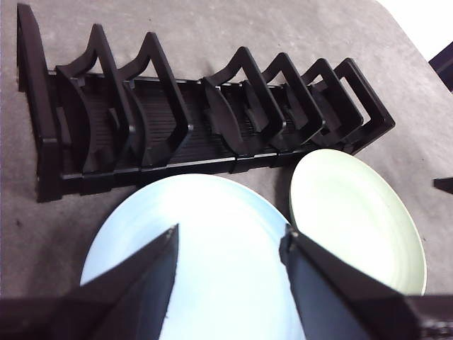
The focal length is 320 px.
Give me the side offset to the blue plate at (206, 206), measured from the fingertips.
Left: 2.5cm
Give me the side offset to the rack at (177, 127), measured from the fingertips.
Left: 4.5cm
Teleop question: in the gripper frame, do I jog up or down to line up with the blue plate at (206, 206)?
Down
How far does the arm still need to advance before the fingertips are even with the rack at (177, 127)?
14.9cm
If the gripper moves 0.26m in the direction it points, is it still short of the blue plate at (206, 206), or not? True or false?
False
